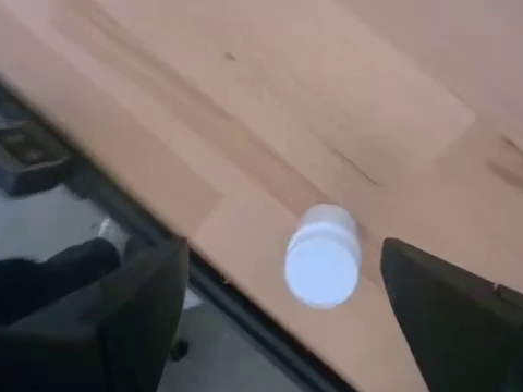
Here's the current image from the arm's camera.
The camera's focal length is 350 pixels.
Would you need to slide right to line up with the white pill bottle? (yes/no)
Yes
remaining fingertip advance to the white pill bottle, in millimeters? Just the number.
61
